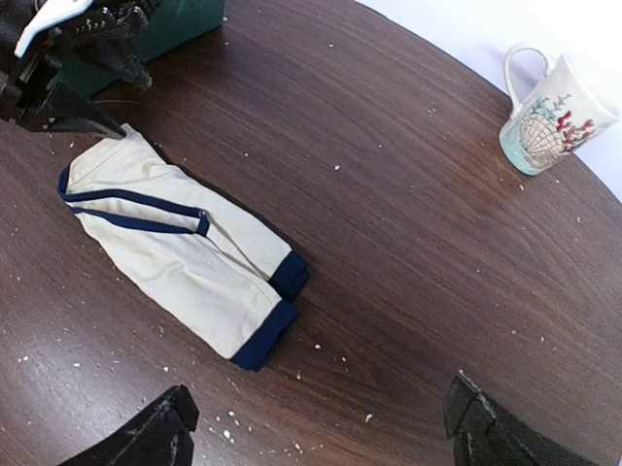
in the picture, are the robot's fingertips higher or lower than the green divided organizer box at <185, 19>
lower

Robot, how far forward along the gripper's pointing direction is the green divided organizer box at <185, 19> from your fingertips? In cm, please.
28.0 cm

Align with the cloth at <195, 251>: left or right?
left

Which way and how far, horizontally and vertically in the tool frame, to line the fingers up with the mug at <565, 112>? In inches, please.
right 9.6 in, up 3.8 in

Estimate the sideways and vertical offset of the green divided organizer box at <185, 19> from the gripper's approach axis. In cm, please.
left 14.0 cm, up 17.8 cm

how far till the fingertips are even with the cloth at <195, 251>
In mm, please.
127 mm

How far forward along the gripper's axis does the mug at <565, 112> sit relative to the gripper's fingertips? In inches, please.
8.3 in

